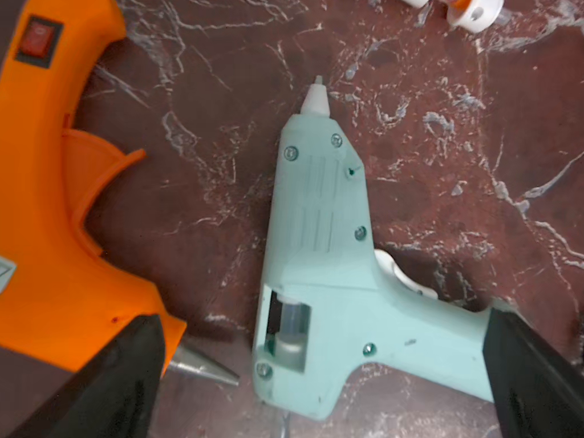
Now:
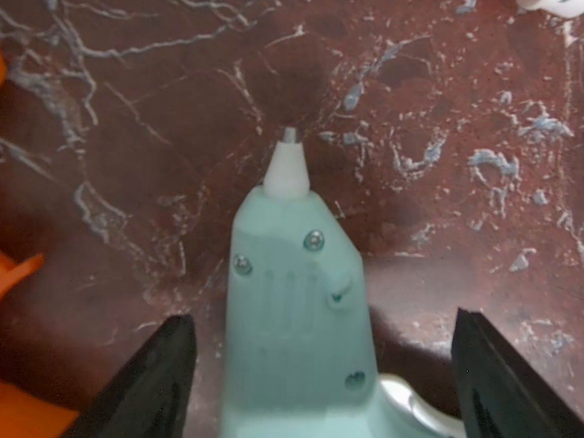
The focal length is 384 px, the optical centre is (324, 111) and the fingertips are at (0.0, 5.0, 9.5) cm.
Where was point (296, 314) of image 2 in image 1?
[326, 184]
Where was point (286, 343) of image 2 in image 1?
[319, 204]
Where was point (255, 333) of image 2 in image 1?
[299, 197]
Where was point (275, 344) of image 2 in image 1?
[312, 204]
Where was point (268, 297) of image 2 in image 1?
[309, 173]
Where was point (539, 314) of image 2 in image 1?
[471, 228]
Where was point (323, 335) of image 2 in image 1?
[342, 199]
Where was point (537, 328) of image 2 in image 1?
[470, 237]
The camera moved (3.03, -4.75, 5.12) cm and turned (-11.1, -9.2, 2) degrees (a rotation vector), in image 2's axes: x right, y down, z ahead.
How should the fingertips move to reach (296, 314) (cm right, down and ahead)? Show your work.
Same point in image 1: (326, 184)
Lens distortion: small
With the camera's turn undone = (326, 184) rotated by (11.1, 9.2, -2) degrees = (389, 108)
Shift in y = 108 - 314 = -206 px
Pixels from centre = 108 - 111 = -3 px
Depth = (focal length × move down - pixels from centre × move ahead) / shift = (384 × (-4.75) - (-3) × 5.12) / (-206) = (-1824 - (-15.36)) / (-206) = -1808.64 / (-206) = 8.8 cm
Right of the camera ≈ -0.6 cm
Down from the camera ≈ 4.3 cm
Offset = (right, down, depth) - fingertips = (-0.6, 4.3, 8.8) - (0.0, 5.0, 9.5) = (-0.6, -0.7, -0.7) cm
Is that point where the fingertips would close? maybe
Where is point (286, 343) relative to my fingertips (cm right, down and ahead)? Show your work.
Same point in image 1: (319, 204)
Lens distortion: small
With the camera's turn undone = (319, 204) rotated by (11.1, 9.2, -2) degrees = (382, 127)
Shift in y = 127 - 343 = -216 px
Pixels from centre = 127 - 111 = 16 px
Depth = (focal length × move down - pixels from centre × move ahead) / shift = (384 × (-4.75) - 16 × 5.12) / (-216) = (-1824 - 81.92) / (-216) = -1905.92 / (-216) = 8.8 cm
Right of the camera ≈ -0.9 cm
Down from the camera ≈ 5.0 cm
Offset = (right, down, depth) - fingertips = (-0.9, 5.0, 8.8) - (0.0, 5.0, 9.5) = (-0.9, 0.0, -0.7) cm
Is that point where the fingertips would close? yes
